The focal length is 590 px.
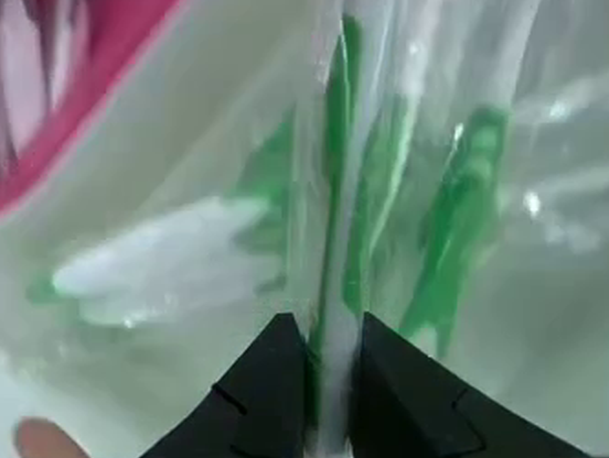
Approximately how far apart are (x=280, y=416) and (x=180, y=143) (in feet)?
0.327

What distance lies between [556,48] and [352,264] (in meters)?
0.065

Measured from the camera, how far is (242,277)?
0.148 meters

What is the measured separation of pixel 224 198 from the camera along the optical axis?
143mm

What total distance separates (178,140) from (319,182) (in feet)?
0.138

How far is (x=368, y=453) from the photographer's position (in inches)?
3.35

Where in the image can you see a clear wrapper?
(335, 248)

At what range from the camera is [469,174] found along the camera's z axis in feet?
0.441

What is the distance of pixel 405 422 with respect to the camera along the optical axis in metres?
0.069

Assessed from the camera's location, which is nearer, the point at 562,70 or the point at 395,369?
the point at 395,369

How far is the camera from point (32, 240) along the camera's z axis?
0.148 metres

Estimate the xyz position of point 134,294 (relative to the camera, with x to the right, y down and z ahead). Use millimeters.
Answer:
(-44, 17, 153)

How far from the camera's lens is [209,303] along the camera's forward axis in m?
0.153

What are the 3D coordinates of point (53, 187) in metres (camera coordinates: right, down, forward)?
(-0.063, -0.010, 0.147)

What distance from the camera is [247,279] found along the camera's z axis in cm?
14.8

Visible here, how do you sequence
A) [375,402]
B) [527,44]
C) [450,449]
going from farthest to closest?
[527,44]
[375,402]
[450,449]

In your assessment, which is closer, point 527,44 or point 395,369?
point 395,369

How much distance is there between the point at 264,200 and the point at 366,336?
0.185 feet
